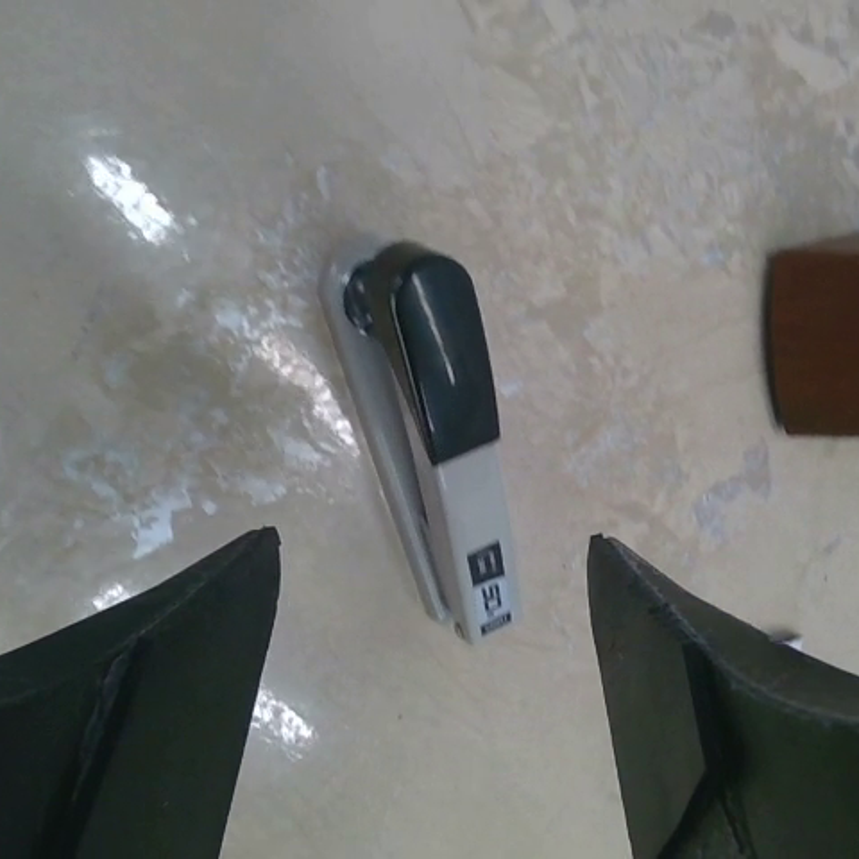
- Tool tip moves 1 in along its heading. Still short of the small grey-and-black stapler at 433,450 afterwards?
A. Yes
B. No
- A. Yes
